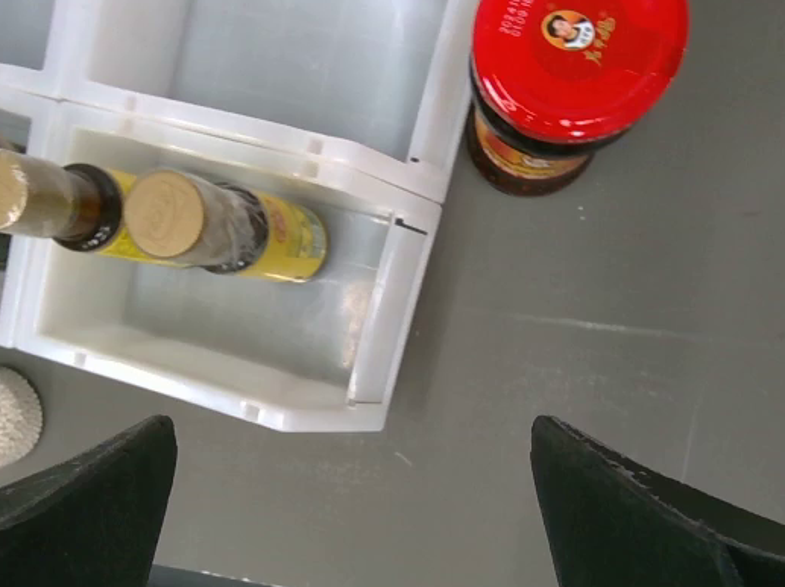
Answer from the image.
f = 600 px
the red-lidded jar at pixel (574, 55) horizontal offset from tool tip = Right 0.069 m.
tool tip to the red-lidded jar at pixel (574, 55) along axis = 0.108 m.
